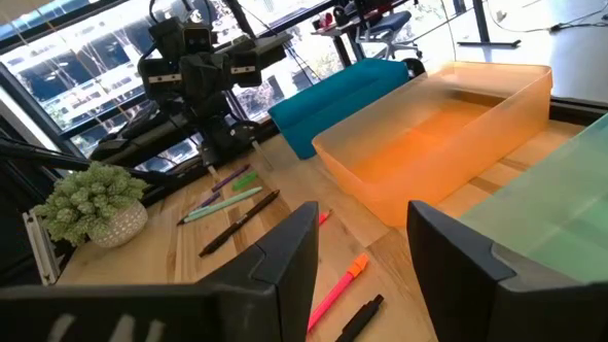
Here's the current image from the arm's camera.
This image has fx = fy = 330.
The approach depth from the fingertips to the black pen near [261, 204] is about 35.3 cm.
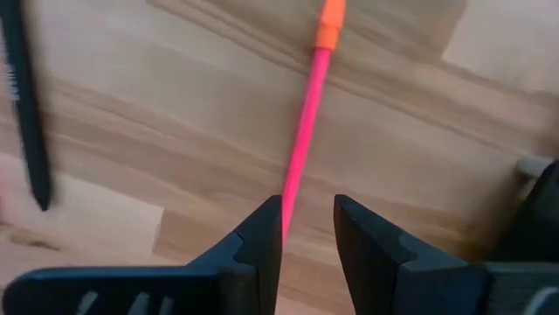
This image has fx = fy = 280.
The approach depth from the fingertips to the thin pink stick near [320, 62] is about 5.5 cm.
